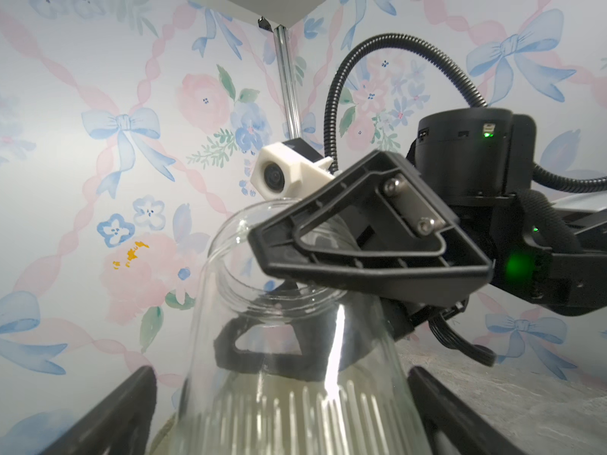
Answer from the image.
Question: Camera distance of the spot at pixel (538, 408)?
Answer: about 0.514 m

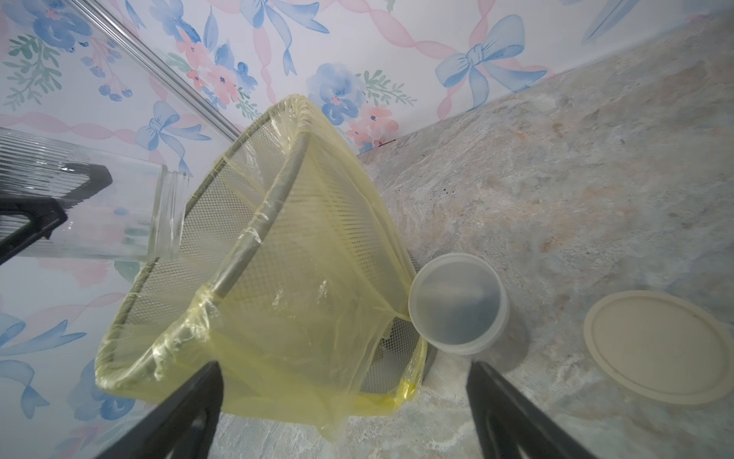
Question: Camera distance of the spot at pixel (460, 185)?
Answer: about 0.425 m

